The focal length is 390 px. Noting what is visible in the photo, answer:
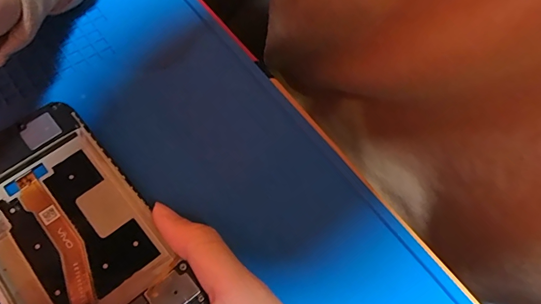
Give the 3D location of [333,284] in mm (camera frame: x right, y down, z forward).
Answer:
(28, 59, 171)

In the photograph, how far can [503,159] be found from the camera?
26.8 centimetres

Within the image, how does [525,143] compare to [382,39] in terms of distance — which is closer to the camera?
[525,143]

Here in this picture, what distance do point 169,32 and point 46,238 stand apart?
5.12 inches

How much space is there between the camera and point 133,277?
155 mm

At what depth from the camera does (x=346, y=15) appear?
0.31 metres

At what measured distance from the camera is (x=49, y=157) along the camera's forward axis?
177 millimetres

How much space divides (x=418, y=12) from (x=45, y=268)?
0.842 feet

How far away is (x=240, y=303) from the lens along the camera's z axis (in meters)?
0.13

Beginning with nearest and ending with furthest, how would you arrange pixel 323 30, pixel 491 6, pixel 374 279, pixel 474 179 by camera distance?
pixel 374 279
pixel 491 6
pixel 474 179
pixel 323 30

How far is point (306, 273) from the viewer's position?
0.560 ft

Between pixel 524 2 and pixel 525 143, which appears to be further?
pixel 525 143

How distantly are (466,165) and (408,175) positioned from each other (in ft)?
0.18

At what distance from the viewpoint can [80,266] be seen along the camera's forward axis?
15.4cm

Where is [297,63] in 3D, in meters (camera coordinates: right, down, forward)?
(0.025, -0.085, 0.389)

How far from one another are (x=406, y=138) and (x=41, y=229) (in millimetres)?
287

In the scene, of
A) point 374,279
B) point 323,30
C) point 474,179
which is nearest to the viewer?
point 374,279

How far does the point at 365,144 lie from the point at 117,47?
0.787 feet

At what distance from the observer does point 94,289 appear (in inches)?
5.94

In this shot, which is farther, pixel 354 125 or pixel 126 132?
pixel 354 125

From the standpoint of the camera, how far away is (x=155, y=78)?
0.21 meters

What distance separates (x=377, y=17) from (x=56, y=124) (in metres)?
0.22

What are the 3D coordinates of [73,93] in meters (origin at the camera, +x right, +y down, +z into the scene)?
(-0.104, -0.030, 0.199)
